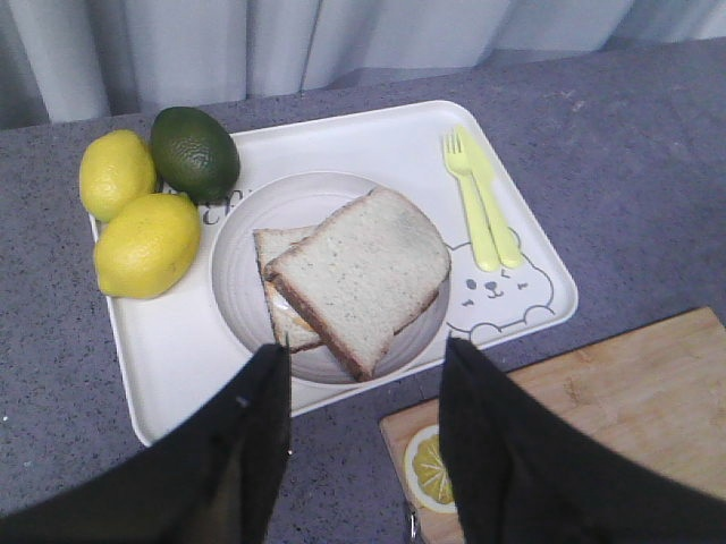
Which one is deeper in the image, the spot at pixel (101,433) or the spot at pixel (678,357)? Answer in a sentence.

The spot at pixel (678,357) is the farther one.

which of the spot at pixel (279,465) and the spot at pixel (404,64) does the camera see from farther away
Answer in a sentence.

I'd go with the spot at pixel (404,64).

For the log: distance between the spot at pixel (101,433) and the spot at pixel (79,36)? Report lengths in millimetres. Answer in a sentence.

I'd say 304 millimeters.

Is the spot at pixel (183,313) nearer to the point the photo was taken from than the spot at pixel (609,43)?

Yep

